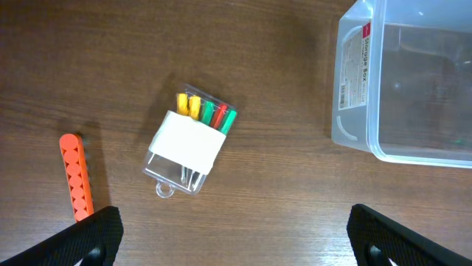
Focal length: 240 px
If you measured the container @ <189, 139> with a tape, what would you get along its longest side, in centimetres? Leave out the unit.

13.5

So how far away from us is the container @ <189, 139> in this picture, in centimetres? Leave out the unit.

26.1

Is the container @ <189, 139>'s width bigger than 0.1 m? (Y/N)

N

